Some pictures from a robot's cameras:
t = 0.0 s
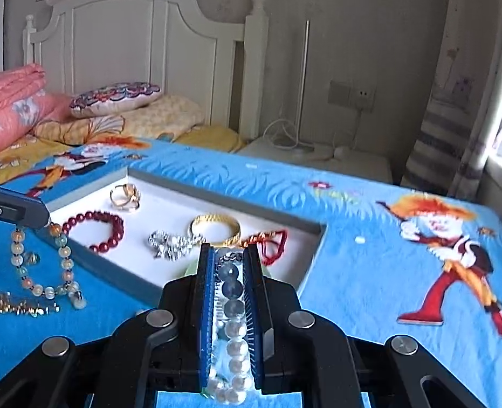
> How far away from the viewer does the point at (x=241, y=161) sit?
0.604 m
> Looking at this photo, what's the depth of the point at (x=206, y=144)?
1.165 m
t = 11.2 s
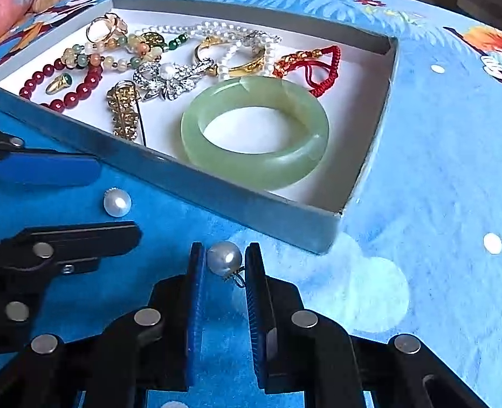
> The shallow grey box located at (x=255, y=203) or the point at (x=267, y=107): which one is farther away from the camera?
the point at (x=267, y=107)
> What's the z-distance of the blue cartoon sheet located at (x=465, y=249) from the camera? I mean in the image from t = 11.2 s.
0.142 m
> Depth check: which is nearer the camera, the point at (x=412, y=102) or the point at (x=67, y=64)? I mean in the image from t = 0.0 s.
the point at (x=412, y=102)
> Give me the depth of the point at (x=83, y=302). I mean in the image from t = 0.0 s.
0.262 m
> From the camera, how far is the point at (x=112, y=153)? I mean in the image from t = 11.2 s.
0.162 m
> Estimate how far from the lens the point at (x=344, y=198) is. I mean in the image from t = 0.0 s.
0.503 m
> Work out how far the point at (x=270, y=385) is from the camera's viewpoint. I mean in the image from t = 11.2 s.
0.066 m
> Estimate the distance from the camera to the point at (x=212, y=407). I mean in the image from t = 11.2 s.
0.107 m
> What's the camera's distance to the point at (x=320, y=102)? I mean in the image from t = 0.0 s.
1.221 m
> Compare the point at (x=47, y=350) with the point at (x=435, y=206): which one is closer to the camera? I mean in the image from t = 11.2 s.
the point at (x=47, y=350)
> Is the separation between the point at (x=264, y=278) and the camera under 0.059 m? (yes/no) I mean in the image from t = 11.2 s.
no
